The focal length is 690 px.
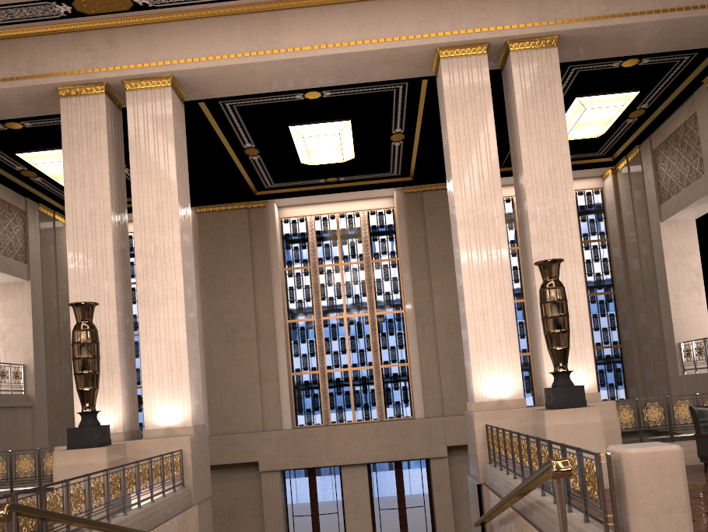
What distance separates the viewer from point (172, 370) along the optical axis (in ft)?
32.3

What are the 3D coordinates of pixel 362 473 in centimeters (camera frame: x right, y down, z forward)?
(19, 489, 1577)

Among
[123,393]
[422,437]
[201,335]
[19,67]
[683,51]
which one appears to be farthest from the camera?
[201,335]

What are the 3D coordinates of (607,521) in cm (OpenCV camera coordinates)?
(166, 167, 437)

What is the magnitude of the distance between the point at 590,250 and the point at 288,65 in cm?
998

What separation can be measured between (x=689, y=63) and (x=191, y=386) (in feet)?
32.6

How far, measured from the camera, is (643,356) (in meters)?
15.9

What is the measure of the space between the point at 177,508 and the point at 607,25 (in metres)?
9.05

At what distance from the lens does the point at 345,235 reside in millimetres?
17685

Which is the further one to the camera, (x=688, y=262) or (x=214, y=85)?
(x=688, y=262)

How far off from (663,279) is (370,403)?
7.25 metres

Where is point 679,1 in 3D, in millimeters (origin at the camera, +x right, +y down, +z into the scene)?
(4714, -3791, 10408)

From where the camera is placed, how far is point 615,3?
34.3 ft

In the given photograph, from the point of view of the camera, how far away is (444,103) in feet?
34.3

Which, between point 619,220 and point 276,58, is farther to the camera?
point 619,220

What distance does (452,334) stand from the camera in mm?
16451

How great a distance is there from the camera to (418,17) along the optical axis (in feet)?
34.5

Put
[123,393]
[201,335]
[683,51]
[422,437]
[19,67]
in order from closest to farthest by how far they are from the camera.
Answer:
[123,393]
[19,67]
[683,51]
[422,437]
[201,335]

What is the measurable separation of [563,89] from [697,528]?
9.11 m

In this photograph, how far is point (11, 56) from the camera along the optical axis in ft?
35.0

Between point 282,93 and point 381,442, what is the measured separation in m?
8.26

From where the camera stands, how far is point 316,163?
48.6 feet

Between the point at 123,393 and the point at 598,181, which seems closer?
the point at 123,393
